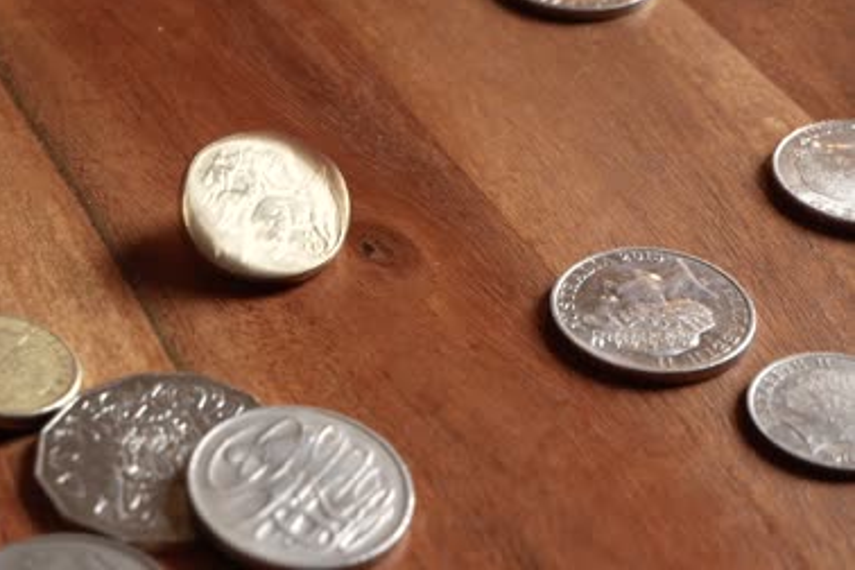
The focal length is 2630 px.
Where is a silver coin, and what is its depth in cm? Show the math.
Location: (132, 455)
Endpoints: (62, 514), (218, 383)
Apparent span = √((218 - 62)² + (514 - 383)²) = 204 px
Real span ≈ 2.7 cm
Depth = focal length × real span / apparent span = 2630 × 2.7 / 204 = 34.8 cm
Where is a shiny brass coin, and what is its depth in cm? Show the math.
Location: (265, 206)
Endpoints: (186, 182), (347, 231)
Apparent span = √((347 - 186)² + (231 - 182)²) = 168 px
Real span ≈ 2.4 cm
Depth = focal length × real span / apparent span = 2630 × 2.4 / 168 = 37.6 cm
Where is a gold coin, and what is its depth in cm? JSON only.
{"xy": [3, 369], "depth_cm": 35.3}
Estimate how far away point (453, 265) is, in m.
0.38
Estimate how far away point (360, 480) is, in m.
0.34
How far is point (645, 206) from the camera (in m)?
0.40
